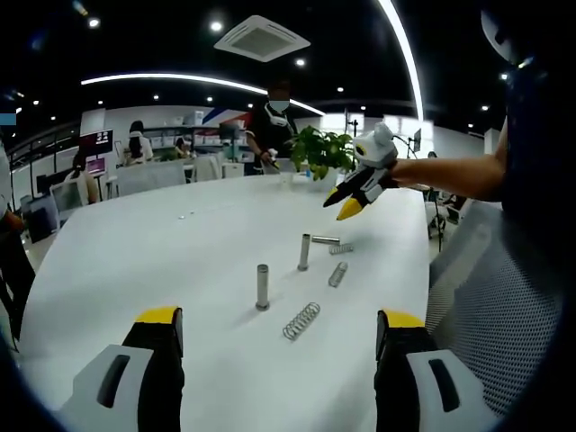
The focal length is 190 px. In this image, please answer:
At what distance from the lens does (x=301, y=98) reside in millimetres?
4400

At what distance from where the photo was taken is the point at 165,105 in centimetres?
325.3

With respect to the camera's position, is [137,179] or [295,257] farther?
[137,179]

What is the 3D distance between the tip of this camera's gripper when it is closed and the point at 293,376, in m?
0.078

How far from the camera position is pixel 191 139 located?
3.924 m

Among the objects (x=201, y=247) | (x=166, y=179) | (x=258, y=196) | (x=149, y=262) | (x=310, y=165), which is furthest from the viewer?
(x=166, y=179)

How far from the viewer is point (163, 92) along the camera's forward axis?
9.969ft

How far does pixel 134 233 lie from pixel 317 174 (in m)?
0.758

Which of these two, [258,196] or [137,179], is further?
[137,179]

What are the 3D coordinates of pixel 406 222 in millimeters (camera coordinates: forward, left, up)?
(550, -410, -1)

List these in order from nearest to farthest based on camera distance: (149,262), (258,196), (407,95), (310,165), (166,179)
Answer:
(149,262) < (258,196) < (310,165) < (166,179) < (407,95)

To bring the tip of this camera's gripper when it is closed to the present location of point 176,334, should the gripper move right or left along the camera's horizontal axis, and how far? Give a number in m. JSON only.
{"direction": "left", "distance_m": 0.058}

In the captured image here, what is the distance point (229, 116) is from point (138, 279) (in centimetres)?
517.2

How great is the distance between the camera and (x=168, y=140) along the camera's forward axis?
140.02 inches

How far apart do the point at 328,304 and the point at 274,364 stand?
0.354 feet

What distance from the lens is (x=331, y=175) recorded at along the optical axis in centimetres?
88.9

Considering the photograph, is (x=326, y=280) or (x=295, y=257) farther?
(x=295, y=257)

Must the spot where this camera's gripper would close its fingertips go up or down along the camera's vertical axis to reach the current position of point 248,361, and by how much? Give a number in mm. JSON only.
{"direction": "down", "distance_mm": 69}

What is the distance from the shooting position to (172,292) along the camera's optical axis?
0.212m

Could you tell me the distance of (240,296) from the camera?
0.739ft

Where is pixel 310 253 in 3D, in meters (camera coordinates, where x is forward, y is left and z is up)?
(0.343, -0.046, -0.057)

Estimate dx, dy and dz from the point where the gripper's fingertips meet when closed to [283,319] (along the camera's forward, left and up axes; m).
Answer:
(0.080, 0.005, -0.051)

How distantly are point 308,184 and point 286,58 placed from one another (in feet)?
11.063

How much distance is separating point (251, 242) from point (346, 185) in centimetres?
22.5

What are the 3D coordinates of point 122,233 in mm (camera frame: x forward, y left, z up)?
(350, 404, -28)

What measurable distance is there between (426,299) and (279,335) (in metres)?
0.227

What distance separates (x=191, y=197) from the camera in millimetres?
702
